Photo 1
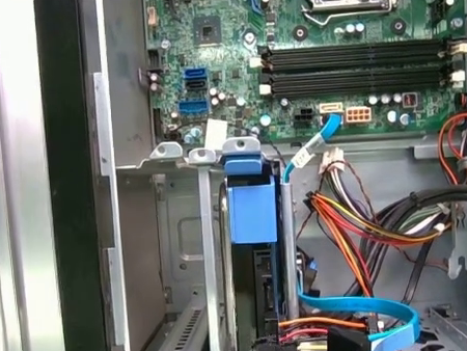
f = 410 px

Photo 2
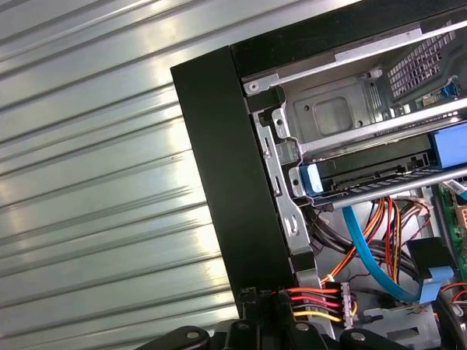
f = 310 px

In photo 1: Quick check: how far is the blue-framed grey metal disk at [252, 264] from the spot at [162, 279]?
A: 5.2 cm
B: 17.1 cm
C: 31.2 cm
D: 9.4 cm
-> B: 17.1 cm
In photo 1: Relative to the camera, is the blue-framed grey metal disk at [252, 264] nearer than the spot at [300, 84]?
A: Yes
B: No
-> A: Yes
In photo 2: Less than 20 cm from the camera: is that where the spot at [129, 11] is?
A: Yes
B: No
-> B: No
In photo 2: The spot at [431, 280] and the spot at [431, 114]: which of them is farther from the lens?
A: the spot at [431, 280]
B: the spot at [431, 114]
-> B: the spot at [431, 114]
